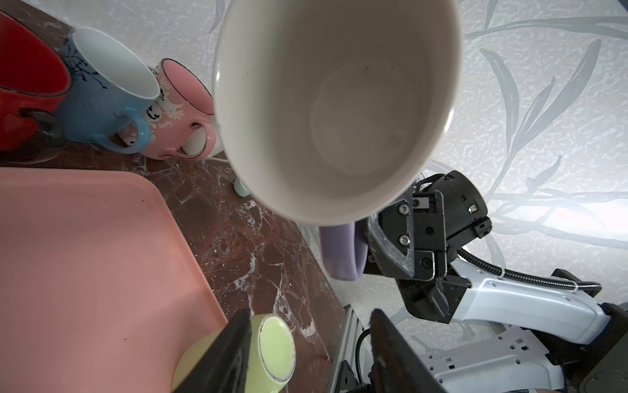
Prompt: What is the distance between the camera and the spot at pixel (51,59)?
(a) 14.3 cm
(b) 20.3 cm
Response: (b)

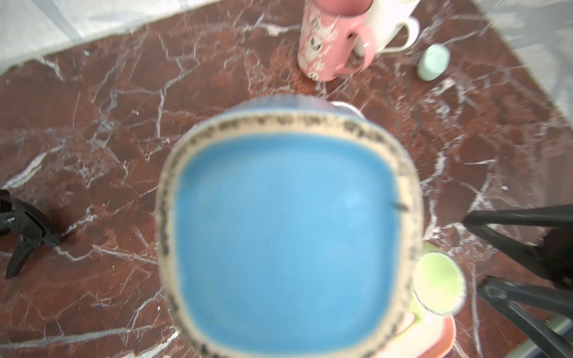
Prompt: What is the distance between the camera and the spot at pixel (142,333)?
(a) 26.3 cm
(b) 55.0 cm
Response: (a)

